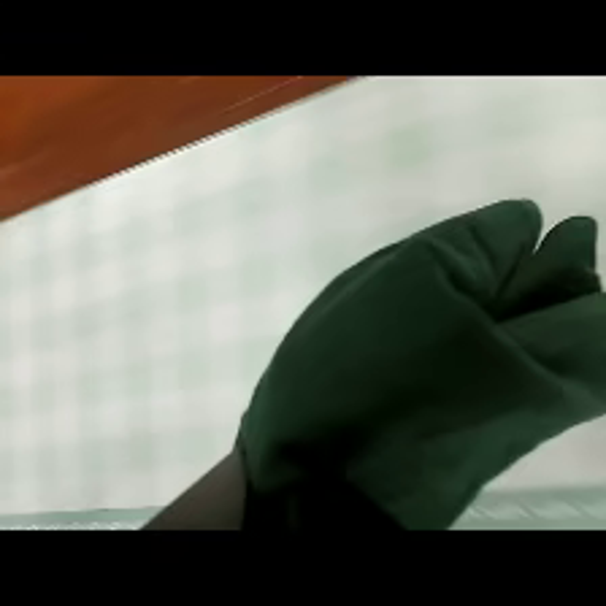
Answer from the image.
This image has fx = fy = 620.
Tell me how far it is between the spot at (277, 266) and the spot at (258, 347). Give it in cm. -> They're about 8.0 centimeters apart.
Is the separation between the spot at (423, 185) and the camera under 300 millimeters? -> No
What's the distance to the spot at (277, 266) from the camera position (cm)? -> Around 59.4 centimeters.
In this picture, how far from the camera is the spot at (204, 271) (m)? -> About 0.638 meters from the camera.
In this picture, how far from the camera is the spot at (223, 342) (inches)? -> Depth: 24.4 inches.
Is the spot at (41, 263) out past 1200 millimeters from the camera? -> No
